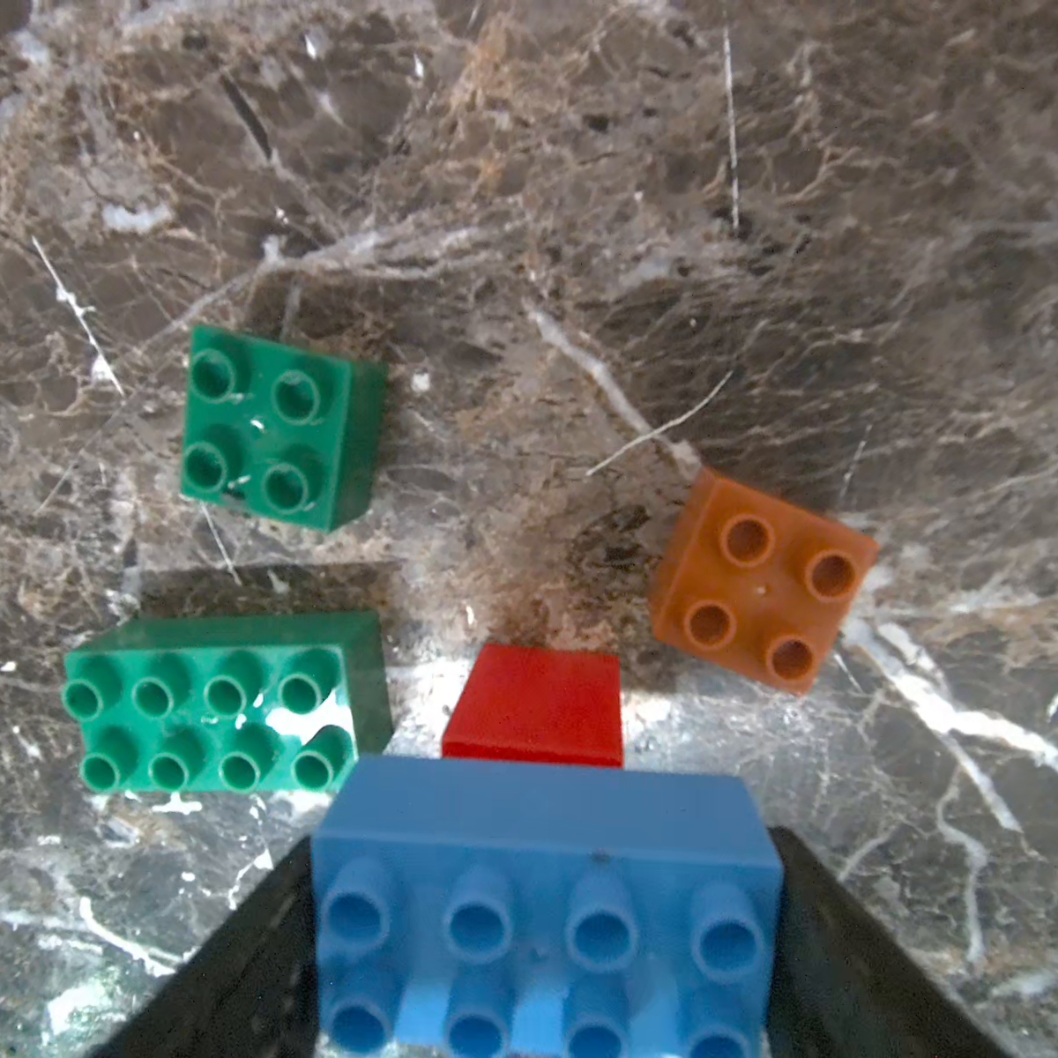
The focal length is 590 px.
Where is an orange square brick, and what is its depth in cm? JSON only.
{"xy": [763, 570], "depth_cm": 11.0}
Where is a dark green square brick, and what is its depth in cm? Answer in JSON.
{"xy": [280, 409], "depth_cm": 10.9}
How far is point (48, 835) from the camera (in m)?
0.164
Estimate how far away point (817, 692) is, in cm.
13.5
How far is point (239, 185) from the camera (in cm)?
12.4
